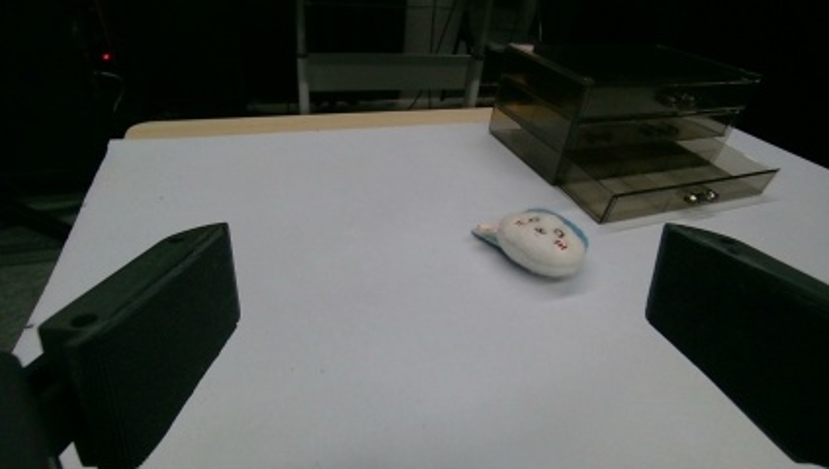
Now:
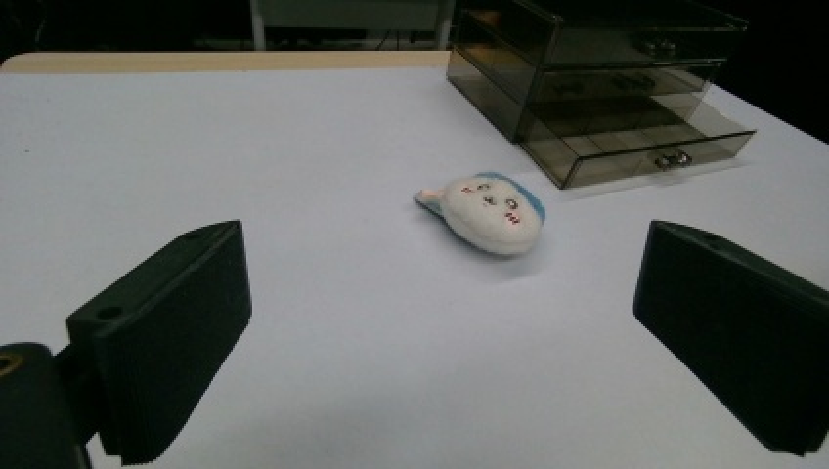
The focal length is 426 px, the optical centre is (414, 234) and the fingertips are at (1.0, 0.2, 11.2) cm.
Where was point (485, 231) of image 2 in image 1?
[538, 256]
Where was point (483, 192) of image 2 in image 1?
[534, 224]
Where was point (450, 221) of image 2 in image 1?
[506, 249]
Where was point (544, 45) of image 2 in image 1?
[578, 102]
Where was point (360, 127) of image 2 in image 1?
[420, 175]
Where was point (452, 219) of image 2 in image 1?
[508, 248]
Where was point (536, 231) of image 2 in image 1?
[581, 256]
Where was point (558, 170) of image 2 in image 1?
[595, 208]
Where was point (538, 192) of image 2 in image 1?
[581, 225]
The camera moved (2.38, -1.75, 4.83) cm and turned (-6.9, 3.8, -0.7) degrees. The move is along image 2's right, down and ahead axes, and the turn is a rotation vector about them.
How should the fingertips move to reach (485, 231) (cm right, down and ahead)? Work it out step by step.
Same point in image 1: (538, 256)
Lens distortion: small
Without the rotation = (538, 256) rotated by (6.9, -3.8, 0.7) degrees = (508, 206)
Disparity in y = 206 - 231 = -25 px
Pixels from centre = 206 - 234 = -28 px
Depth = (focal length * move down - pixels from centre * move ahead) / disparity = (426 * (-1.75) - (-28) * 4.83) / (-25) = (-745.5 - (-135.24)) / (-25) = -610.26 / (-25) = 24.4 cm
Right of the camera = (x - centre x) * depth / focal length = (485 - 414) * 24.4 / 426 = 4.1 cm
Down from the camera = (y - centre y) * depth / focal length = (231 - 234) * 24.4 / 426 = -0.2 cm
Offset = (right, down, depth) - fingertips = (4.1, -0.2, 24.4) - (1.0, 0.2, 11.2) = (3.1, -0.4, 13.2) cm
If I closed now, would that point be between the fingertips? no
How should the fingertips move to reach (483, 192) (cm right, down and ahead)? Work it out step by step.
Same point in image 1: (534, 224)
Lens distortion: small
Without the rotation = (534, 224) rotated by (6.9, -3.8, 0.7) degrees = (505, 174)
Disparity in x = 505 - 483 = 22 px
Pixels from centre = 505 - 414 = 91 px
Depth = (focal length * move right - pixels from centre * move ahead) / disparity = (426 * 2.38 - 91 * 4.83) / 22 = (1013.88 - 439.53) / 22 = 574.35 / 22 = 26.1 cm
Right of the camera = (x - centre x) * depth / focal length = (483 - 414) * 26.1 / 426 = 4.2 cm
Down from the camera = (y - centre y) * depth / focal length = (192 - 234) * 26.1 / 426 = -2.6 cm
Offset = (right, down, depth) - fingertips = (4.2, -2.6, 26.1) - (1.0, 0.2, 11.2) = (3.2, -2.8, 14.9) cm
If I closed now, would that point be between the fingertips? no
